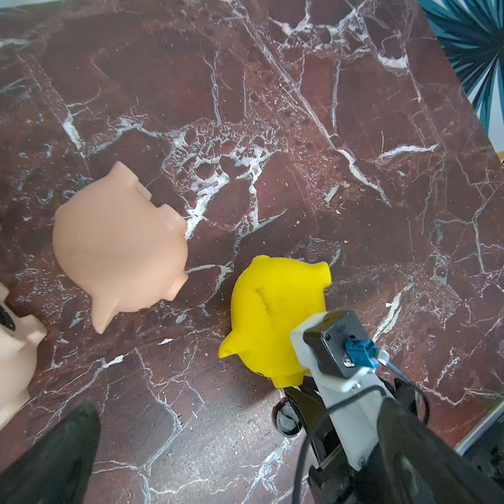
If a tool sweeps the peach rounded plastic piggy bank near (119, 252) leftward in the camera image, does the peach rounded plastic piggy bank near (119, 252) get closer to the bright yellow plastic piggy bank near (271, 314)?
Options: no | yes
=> no
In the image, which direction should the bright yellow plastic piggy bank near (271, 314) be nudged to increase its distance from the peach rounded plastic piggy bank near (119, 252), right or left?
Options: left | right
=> right
